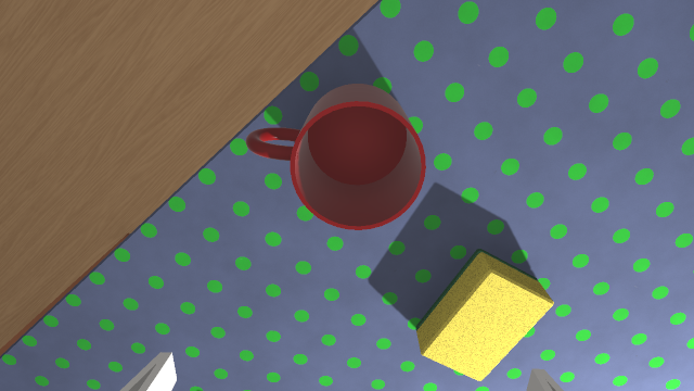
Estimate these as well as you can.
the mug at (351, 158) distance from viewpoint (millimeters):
334
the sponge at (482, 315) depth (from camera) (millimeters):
354
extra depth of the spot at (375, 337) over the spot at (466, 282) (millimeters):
55
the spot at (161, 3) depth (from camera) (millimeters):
867
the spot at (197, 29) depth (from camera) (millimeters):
886
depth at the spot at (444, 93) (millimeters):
317
